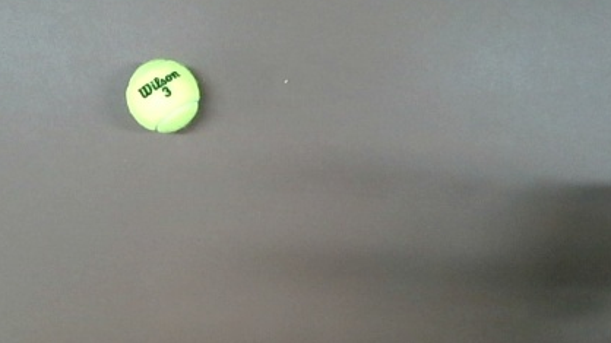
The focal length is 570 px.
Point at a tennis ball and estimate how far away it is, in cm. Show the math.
Pixel: (161, 97)
Edge pixels: (124, 96), (200, 96)
Apparent size = 200 - 124 = 76 px
Physical size ≈ 7.1 cm
Distance from the camera = focal length · physical size / apparent size = 570 · 7.1 / 76 = 53.2 cm
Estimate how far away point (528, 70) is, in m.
0.580
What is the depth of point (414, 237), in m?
0.613
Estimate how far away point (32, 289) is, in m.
0.614
